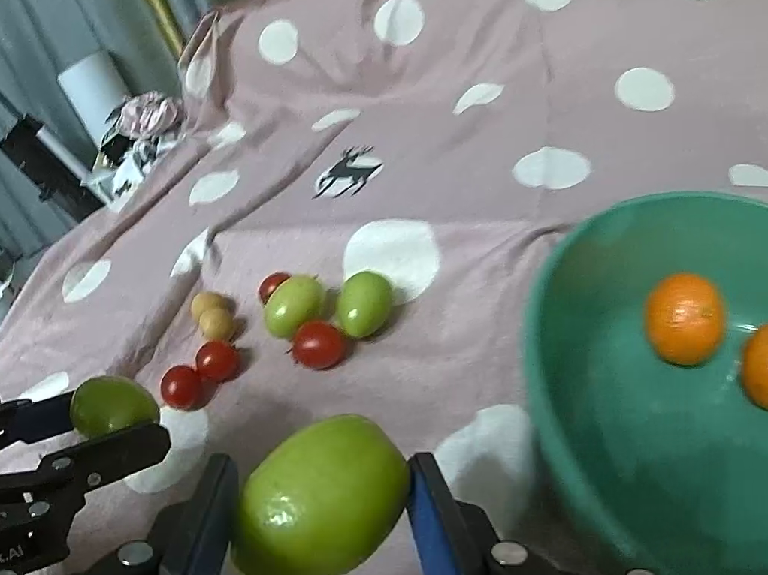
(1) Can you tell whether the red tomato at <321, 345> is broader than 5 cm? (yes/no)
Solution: no
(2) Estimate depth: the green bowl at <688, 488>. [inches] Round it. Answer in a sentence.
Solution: The green bowl at <688, 488> appears at a camera distance of 6 in.
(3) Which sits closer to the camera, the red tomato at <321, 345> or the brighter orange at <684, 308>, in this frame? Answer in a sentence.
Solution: Of the red tomato at <321, 345> and the brighter orange at <684, 308>, the shallower in depth is the brighter orange.
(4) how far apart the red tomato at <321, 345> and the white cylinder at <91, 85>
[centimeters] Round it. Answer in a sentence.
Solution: A string stretched from the red tomato at <321, 345> to the white cylinder at <91, 85> would measure 121 cm.
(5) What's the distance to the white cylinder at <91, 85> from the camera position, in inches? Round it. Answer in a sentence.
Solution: The white cylinder at <91, 85> lies at roughly 39 in from the camera.
